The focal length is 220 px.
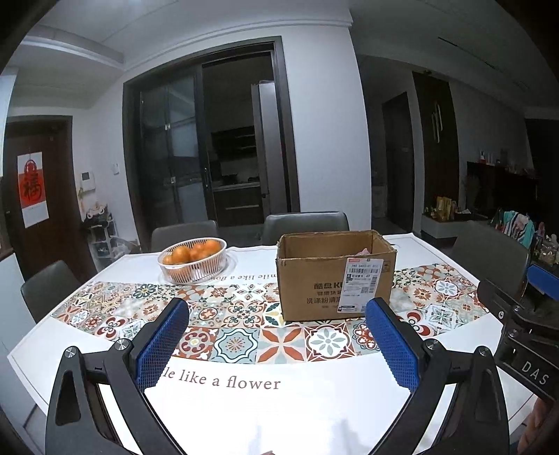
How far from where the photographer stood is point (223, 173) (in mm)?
3717

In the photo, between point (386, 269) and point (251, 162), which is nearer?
point (386, 269)

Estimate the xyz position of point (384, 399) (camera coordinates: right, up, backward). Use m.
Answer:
(0.163, -0.245, -0.226)

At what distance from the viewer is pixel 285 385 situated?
289 mm

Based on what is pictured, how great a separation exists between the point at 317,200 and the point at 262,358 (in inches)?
55.75

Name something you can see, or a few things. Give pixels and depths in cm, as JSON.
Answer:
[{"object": "white table", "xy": [261, 413], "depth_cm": 24.0}, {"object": "open cardboard box", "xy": [335, 277], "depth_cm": 38.9}]

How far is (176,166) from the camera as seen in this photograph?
1.70 m

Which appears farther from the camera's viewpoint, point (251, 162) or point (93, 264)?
point (251, 162)

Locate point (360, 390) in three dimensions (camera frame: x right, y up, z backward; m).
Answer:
(0.129, -0.237, -0.255)

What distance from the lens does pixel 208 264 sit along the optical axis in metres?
0.64

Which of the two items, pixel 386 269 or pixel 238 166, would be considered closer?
pixel 386 269

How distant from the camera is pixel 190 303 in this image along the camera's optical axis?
0.54m

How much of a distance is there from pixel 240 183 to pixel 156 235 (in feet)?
9.23

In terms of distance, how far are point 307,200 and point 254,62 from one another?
64.94 inches

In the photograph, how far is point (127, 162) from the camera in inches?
61.62

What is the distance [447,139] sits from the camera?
194.3 centimetres

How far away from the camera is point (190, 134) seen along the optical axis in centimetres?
160.2

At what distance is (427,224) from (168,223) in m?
2.94
